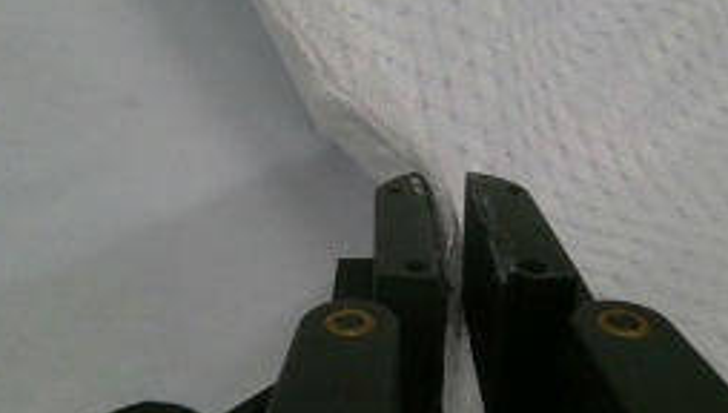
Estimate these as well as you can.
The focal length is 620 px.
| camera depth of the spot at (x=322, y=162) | 12.3 cm |
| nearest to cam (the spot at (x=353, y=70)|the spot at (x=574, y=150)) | the spot at (x=353, y=70) |
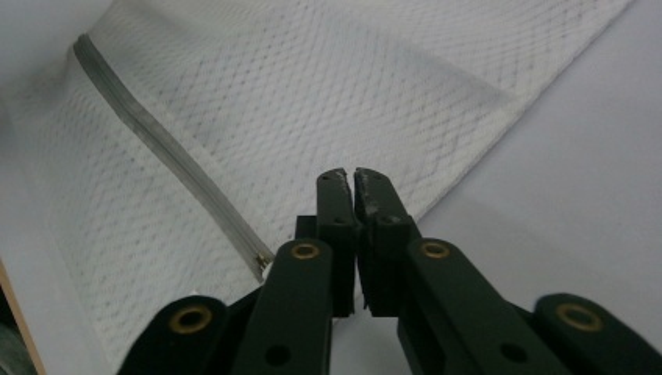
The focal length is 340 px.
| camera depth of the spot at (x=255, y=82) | 20.5 cm |
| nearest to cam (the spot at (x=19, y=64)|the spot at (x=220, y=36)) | the spot at (x=220, y=36) |
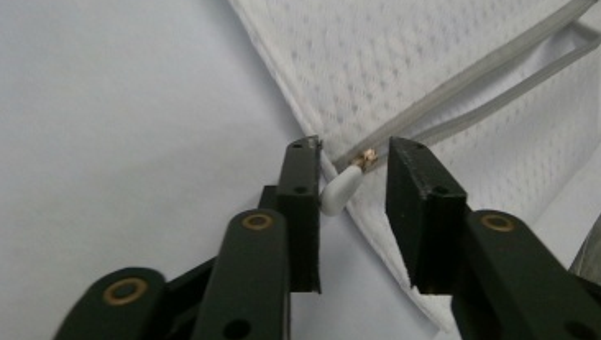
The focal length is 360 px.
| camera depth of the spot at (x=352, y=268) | 13.0 cm |
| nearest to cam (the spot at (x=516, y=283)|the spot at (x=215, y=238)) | the spot at (x=516, y=283) |
